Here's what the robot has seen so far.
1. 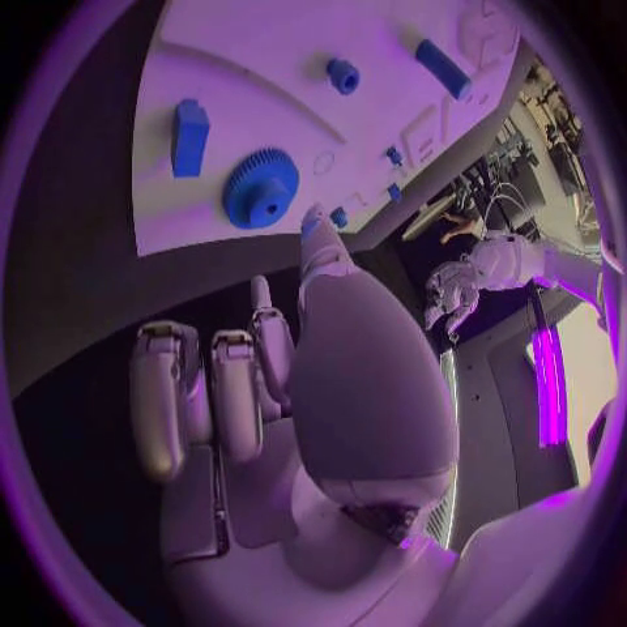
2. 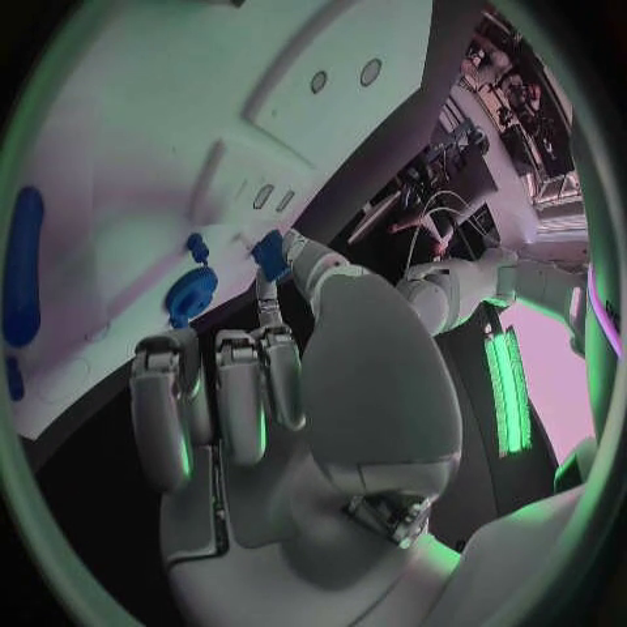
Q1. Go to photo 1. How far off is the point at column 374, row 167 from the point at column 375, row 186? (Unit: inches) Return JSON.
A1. {"answer_in": 1.9}

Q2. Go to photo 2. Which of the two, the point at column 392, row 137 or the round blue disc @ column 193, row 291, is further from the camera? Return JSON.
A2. {"answer": "point at column 392, row 137"}

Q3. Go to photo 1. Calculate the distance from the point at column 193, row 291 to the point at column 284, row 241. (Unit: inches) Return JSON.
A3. {"answer_in": 5.1}

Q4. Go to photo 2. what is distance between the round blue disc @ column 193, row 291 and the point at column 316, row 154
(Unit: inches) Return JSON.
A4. {"answer_in": 6.3}

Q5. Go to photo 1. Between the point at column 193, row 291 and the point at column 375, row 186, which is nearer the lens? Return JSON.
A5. {"answer": "point at column 193, row 291"}

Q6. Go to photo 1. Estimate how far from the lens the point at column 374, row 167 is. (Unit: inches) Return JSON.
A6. {"answer_in": 7.2}

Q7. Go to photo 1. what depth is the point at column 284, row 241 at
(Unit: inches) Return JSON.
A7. {"answer_in": 9.1}

